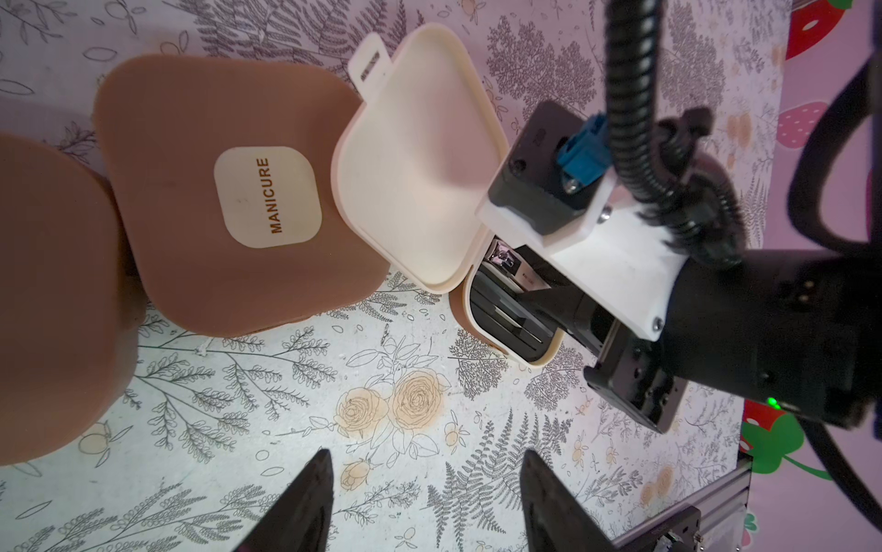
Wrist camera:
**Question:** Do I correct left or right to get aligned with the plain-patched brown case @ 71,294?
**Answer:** Left

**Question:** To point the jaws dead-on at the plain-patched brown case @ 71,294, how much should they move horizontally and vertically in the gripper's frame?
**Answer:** 4.9 inches left, then 1.5 inches up

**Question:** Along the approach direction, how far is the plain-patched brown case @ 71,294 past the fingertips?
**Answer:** 1.3 inches

